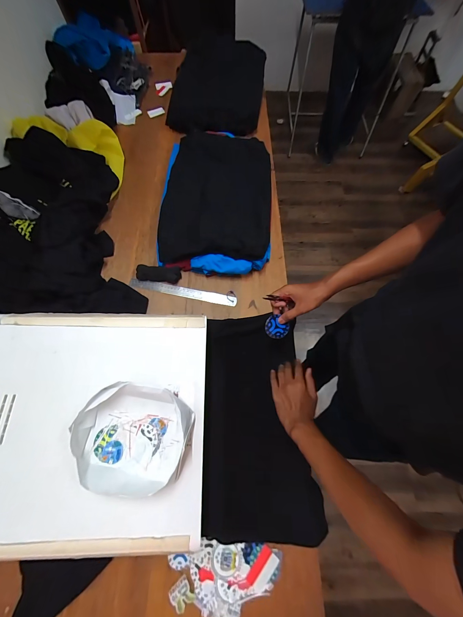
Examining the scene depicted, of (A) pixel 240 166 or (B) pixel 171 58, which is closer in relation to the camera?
(A) pixel 240 166

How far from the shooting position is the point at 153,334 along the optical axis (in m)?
0.527

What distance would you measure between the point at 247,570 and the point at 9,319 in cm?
71.1

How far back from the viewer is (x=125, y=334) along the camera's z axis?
526mm

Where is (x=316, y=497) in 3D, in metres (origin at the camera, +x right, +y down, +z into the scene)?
(0.181, 0.397, 0.556)

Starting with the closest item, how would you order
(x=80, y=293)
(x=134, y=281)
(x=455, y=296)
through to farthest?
(x=455, y=296) < (x=80, y=293) < (x=134, y=281)

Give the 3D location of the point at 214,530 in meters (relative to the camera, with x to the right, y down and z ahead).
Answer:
(-0.034, 0.442, 0.531)

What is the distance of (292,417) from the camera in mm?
520

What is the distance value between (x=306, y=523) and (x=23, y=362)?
2.170 ft

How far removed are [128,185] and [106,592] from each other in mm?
1050

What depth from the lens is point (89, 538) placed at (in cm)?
42.4

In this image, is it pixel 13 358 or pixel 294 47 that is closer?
pixel 13 358

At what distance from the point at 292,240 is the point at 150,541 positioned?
1.633 m

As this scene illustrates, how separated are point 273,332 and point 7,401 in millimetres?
543

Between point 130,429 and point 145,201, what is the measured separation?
70.6 cm

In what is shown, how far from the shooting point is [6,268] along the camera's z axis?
2.075 ft

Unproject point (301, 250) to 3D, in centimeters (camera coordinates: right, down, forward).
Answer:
(48.5, -41.9, 168.2)

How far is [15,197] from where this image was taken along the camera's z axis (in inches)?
26.06

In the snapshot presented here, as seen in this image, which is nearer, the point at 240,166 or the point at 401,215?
the point at 240,166

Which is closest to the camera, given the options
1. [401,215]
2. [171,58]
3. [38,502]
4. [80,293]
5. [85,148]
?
[38,502]

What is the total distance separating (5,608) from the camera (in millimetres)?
523

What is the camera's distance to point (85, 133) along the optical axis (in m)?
0.789

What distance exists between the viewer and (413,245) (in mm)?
434
